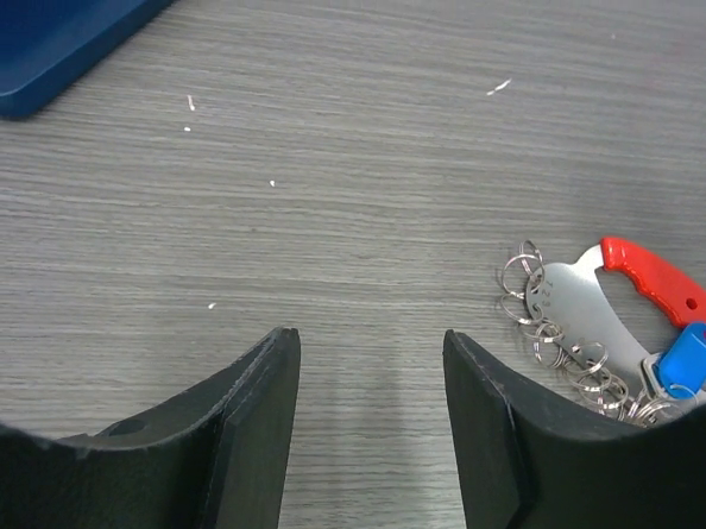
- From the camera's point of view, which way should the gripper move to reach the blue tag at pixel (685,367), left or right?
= right
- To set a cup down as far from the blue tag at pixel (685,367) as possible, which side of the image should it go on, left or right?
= left
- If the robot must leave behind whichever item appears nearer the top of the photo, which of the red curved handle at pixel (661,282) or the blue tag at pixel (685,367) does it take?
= the blue tag
